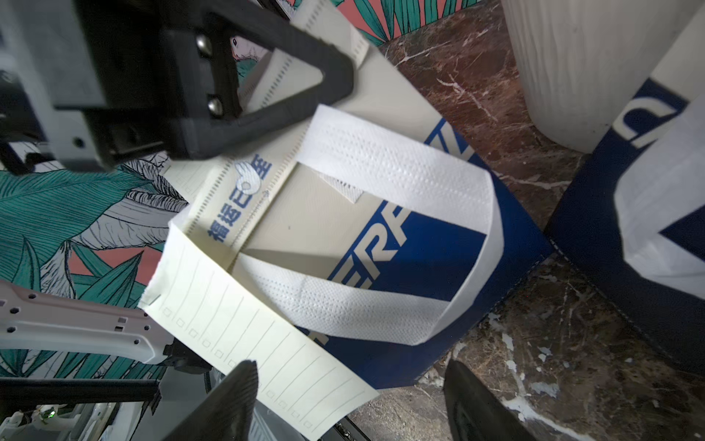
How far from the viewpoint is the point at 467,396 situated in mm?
75

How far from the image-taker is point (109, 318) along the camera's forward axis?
32.4 centimetres

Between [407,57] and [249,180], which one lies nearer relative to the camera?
[249,180]

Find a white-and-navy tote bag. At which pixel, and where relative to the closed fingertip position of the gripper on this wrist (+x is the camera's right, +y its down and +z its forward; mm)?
(401, 229), offset (31, -49, 54)

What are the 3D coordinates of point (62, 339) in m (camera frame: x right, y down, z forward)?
(-0.338, 0.123, 0.290)

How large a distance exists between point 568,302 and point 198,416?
0.300 metres

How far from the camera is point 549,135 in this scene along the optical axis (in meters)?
0.293

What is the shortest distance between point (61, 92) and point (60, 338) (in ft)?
1.211

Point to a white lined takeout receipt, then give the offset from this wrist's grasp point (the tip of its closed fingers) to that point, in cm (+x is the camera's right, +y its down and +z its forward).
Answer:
(248, 344), offset (-5.9, 1.2, 4.6)

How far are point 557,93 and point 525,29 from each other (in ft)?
0.211

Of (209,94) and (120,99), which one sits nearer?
(120,99)

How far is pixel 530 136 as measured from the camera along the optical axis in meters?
0.318

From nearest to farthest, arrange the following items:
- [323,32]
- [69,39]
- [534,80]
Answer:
[69,39], [323,32], [534,80]

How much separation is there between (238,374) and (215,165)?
0.091 metres

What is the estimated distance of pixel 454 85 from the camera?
1.421 feet

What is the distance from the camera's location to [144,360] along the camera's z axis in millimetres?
351

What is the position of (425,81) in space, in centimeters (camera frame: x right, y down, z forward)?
(14.9, -26.5, 48.4)

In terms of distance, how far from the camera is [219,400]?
70 millimetres

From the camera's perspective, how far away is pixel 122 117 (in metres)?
0.092
